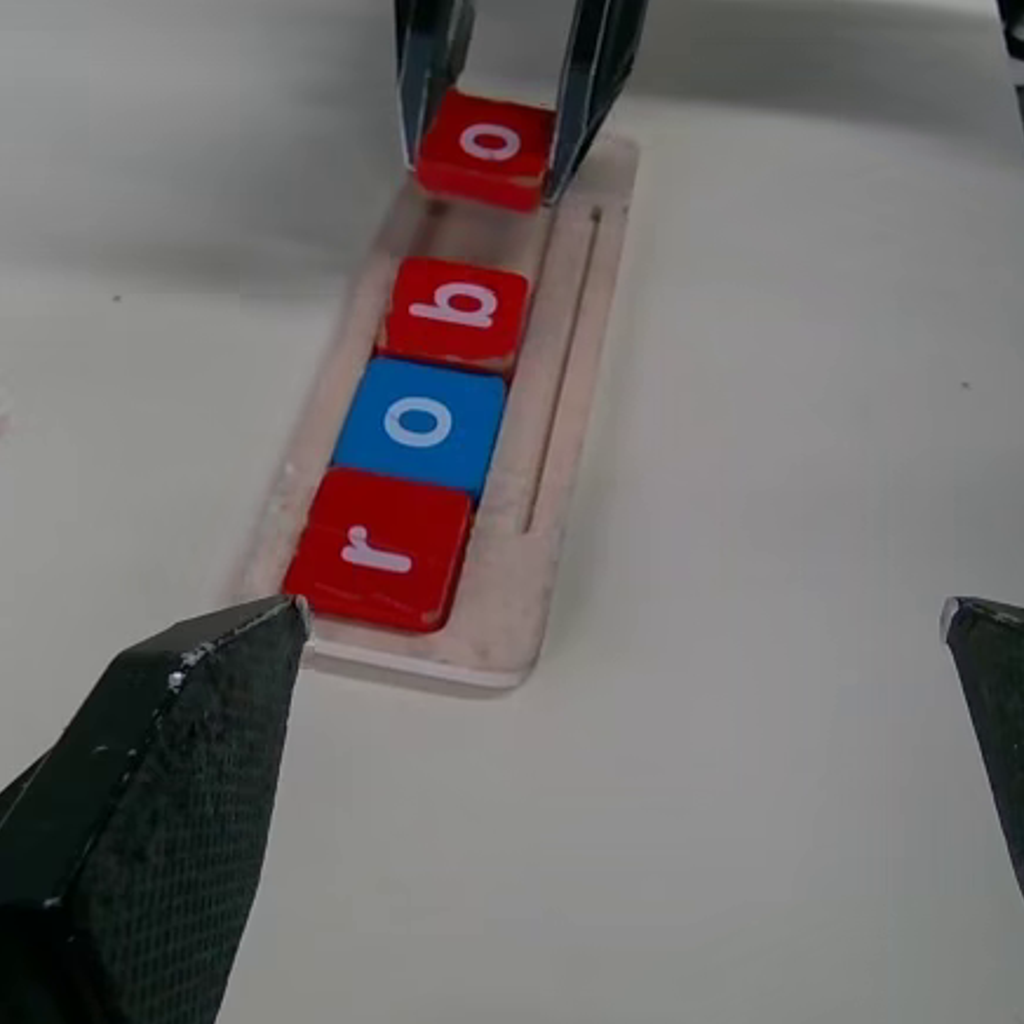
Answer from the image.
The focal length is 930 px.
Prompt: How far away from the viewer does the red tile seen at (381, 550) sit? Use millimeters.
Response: Approximately 178 mm.

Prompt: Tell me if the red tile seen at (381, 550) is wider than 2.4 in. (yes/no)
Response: no

